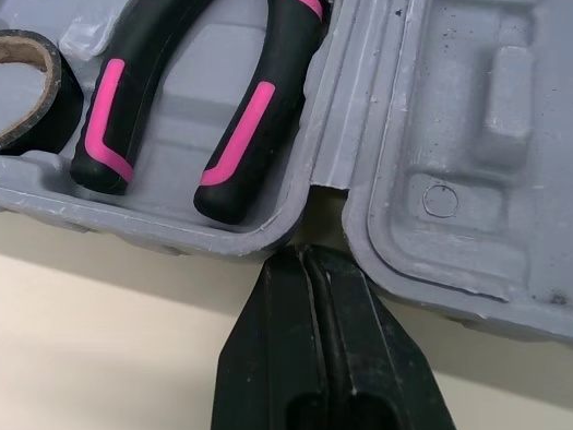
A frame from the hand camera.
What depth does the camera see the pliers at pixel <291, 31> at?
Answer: Close to 102 millimeters.
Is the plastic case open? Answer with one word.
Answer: Yes
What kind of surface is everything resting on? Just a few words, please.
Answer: A plain, cream-colored surface
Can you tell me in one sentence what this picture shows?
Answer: A dark gripper points toward an open gray plastic case that holds a tool with black and pink handles and a roll of black tape.
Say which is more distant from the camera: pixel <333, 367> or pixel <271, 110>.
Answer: The more distant is pixel <271, 110>.
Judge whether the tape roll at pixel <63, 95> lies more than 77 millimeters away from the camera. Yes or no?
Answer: Yes
